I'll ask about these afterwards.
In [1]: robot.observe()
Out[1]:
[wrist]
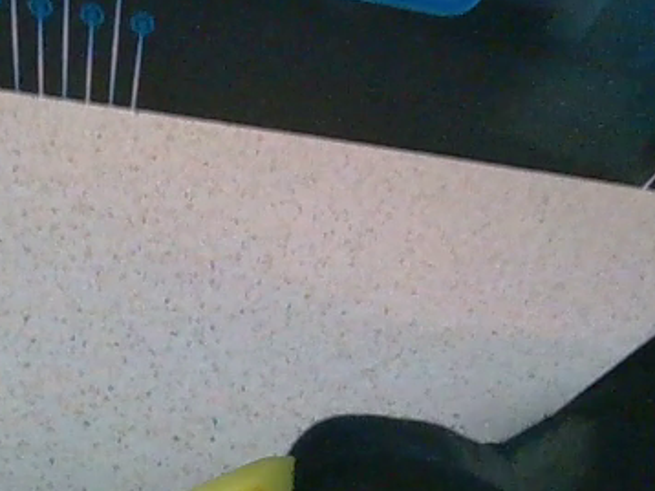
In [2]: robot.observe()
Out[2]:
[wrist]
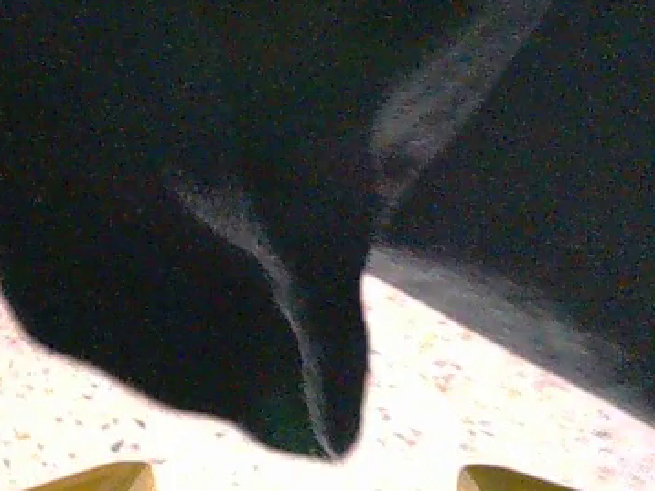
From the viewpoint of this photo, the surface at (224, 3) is 0.112 m away.
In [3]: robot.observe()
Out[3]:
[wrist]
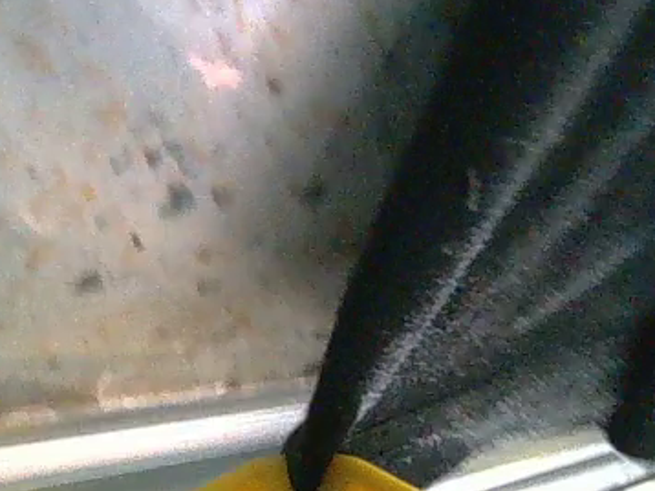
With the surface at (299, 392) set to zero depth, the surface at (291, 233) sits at -0.026 m.
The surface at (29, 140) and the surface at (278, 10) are 0.025 m apart.
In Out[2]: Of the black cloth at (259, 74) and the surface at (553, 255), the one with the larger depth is the surface at (553, 255).
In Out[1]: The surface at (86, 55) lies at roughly 0.537 m from the camera.
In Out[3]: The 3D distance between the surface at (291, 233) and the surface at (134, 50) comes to 0.032 m.
